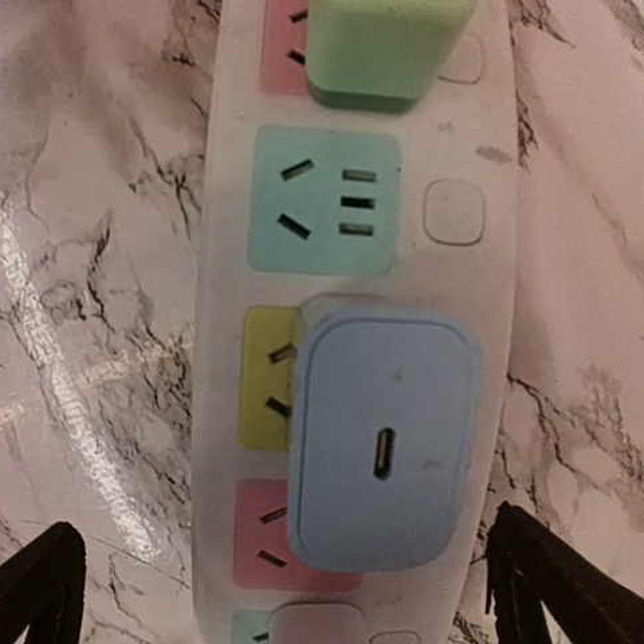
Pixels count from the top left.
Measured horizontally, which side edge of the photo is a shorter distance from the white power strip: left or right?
right
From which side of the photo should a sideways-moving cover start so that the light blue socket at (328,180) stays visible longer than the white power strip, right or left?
right
